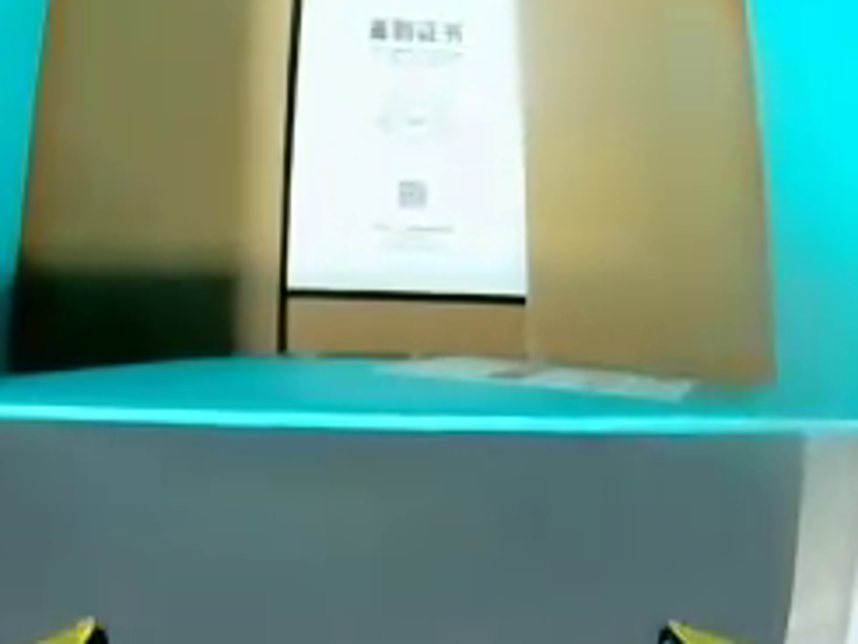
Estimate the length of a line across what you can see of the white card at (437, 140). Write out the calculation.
True span ≈ 11.3 cm
Endpoints: (292, 140), (523, 140)
Span in pixels = 523 - 292 = 231 px
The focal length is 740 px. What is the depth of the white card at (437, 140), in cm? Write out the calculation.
Distance = focal length · true span / span in pixels = 740 · 11.3 / 231 = 36.2 cm
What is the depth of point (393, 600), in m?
0.353
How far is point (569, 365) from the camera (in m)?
0.344
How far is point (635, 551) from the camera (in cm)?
35.4
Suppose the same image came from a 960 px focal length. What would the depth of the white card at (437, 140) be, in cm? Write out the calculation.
Distance = focal length · true span / span in pixels = 960 · 11.3 / 231 = 47.0 cm
